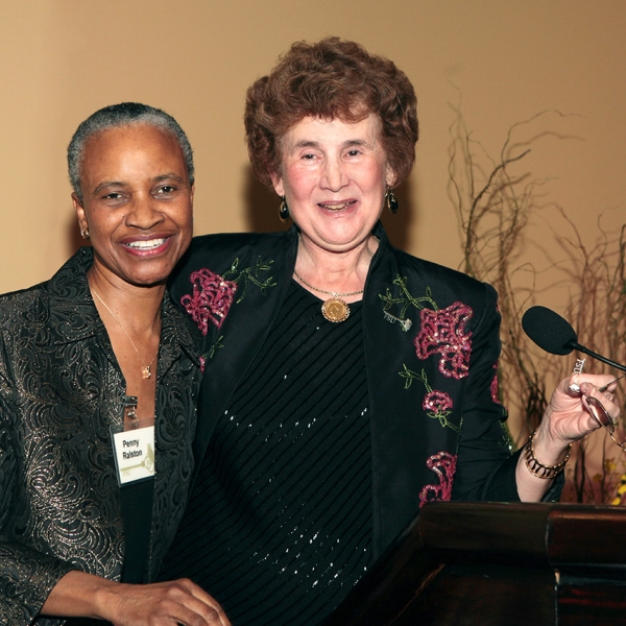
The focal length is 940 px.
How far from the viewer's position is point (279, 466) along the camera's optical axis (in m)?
2.13

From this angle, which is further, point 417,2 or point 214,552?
point 417,2

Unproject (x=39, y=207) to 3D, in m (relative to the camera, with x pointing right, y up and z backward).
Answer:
(-0.84, 0.33, -2.91)

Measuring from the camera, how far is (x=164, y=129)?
210 cm

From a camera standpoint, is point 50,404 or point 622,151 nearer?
point 50,404

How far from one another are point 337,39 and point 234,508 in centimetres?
119

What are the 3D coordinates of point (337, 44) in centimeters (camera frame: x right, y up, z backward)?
(6, 68, -238)

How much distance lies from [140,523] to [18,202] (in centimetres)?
129

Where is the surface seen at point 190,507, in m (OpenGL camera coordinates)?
(-0.28, -0.44, -2.15)

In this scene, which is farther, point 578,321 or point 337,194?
point 578,321

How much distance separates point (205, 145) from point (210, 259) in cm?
92

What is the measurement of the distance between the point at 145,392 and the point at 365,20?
2014 millimetres

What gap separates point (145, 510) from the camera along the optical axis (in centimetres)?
202

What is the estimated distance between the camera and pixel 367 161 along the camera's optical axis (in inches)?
90.8

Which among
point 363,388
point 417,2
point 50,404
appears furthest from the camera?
point 417,2

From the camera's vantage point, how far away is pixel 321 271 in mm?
2398

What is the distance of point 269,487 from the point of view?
83.3 inches

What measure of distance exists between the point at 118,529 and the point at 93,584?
0.21 m

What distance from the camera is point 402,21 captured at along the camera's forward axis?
3.63 metres

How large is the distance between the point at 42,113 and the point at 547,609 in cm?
241

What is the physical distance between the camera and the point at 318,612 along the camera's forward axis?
2055 millimetres

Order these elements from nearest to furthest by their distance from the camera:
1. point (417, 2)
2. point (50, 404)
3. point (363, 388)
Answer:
point (50, 404), point (363, 388), point (417, 2)

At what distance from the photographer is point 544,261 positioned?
13.2 feet
